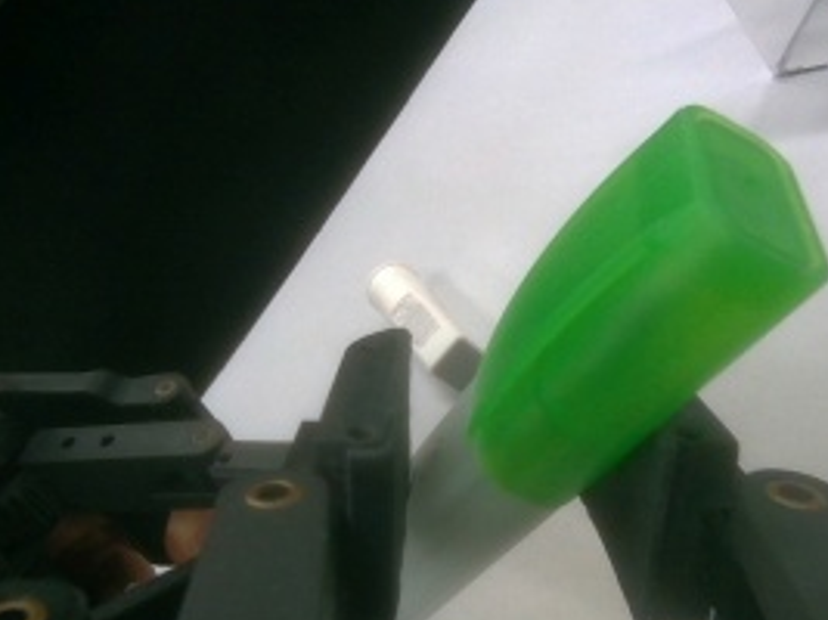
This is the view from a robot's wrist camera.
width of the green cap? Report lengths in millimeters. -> 21
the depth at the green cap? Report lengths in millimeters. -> 57
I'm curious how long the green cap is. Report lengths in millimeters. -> 44
